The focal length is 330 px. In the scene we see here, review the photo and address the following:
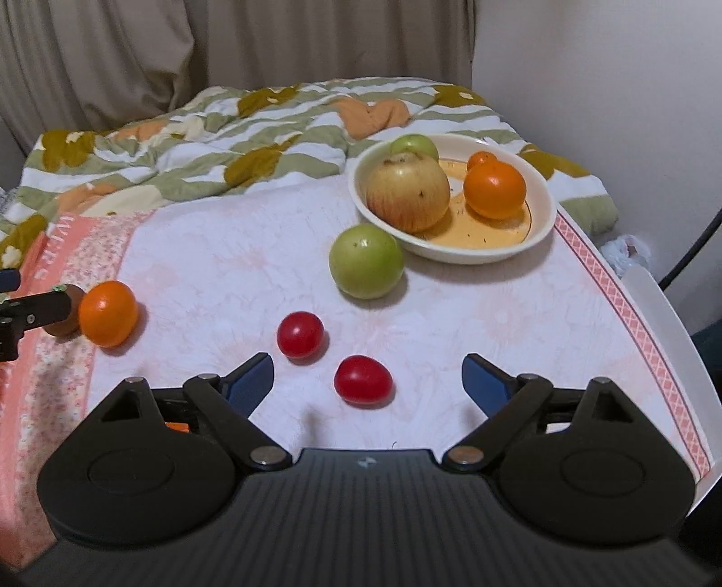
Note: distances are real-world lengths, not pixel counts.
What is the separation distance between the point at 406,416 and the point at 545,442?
15.2cm

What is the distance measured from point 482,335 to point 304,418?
13.6cm

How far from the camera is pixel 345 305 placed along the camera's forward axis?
10.00 inches

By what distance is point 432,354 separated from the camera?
0.737 ft

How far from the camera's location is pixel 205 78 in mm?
1101

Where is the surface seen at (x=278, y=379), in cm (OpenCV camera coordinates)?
(-5.8, 6.9, 21.5)

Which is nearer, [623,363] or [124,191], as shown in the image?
[623,363]

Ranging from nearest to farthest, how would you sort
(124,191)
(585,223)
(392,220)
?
(392,220)
(585,223)
(124,191)

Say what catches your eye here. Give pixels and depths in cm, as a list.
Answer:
- green fruit (366, 262): 22.9 cm
- cream bowl (542, 226): 26.7 cm
- red cherry tomato (363, 379): 19.3 cm
- pink-and-white cloth (226, 253): 29.4 cm

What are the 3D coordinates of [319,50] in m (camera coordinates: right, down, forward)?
(-0.187, -0.933, 1.152)

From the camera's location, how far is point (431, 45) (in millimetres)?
1204

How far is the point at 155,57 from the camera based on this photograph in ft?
2.86

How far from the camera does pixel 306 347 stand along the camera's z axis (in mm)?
213

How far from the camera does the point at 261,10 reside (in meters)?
0.96

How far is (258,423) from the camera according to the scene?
195 mm

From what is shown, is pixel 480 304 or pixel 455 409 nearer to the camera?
pixel 455 409

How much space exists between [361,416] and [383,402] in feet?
0.06

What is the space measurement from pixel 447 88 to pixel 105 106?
4.426ft
